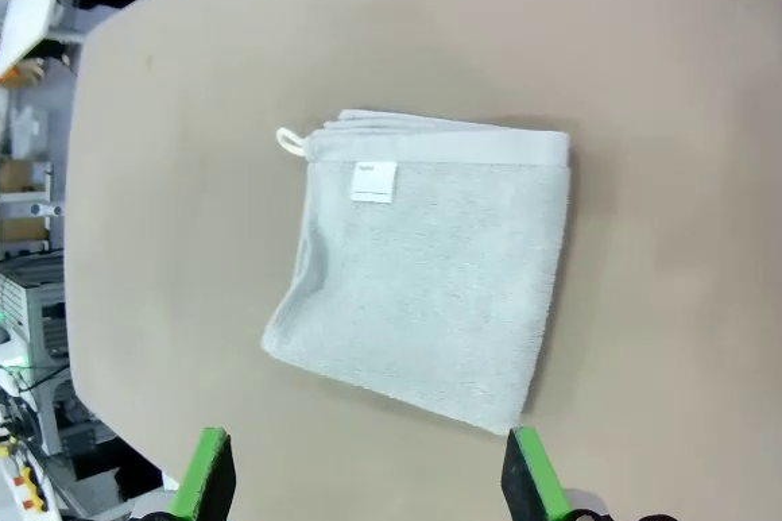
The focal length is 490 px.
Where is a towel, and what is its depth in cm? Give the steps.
Pixel: (426, 276)
Edges: (396, 398), (429, 118)
Apparent size = √((429 - 396)² + (398 - 118)²) = 282 px
Real size ≈ 18.1 cm
Distance from the camera = focal length × real size / apparent size = 490 × 18.1 / 282 = 31.5 cm
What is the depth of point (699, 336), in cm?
22.0
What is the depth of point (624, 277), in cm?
24.2
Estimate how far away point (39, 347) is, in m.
1.39
